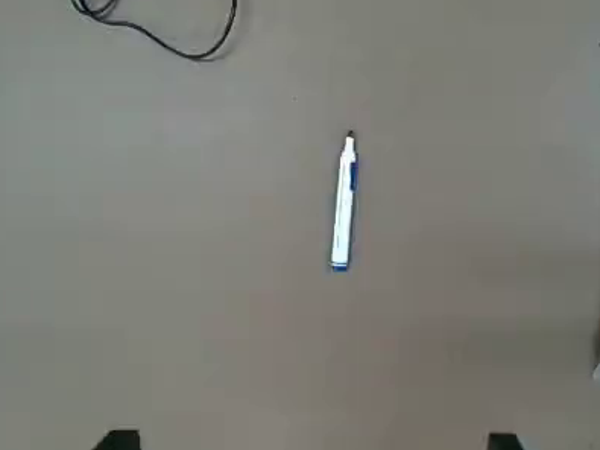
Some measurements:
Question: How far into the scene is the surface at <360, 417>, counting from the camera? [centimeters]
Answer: Around 60 centimeters

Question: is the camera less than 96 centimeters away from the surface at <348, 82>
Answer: Yes

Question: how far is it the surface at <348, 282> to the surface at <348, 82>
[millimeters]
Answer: Around 196 millimeters

